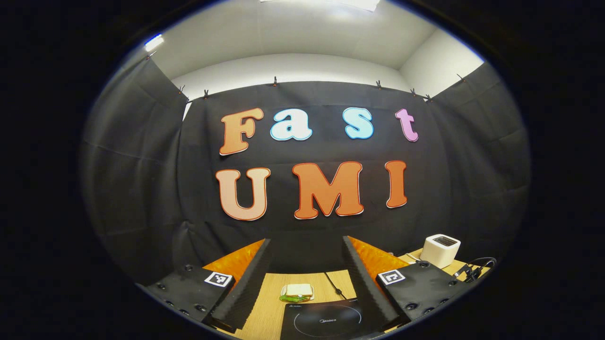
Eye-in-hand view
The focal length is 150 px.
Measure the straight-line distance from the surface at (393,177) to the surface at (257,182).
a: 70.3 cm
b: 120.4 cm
a
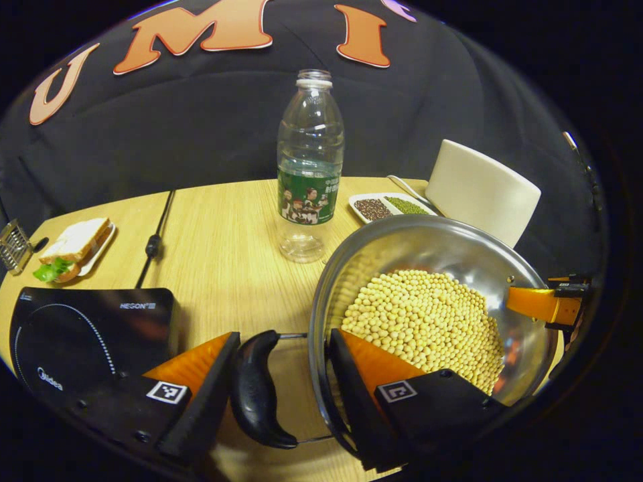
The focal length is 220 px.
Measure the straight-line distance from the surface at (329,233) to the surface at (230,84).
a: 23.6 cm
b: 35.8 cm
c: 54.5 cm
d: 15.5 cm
b
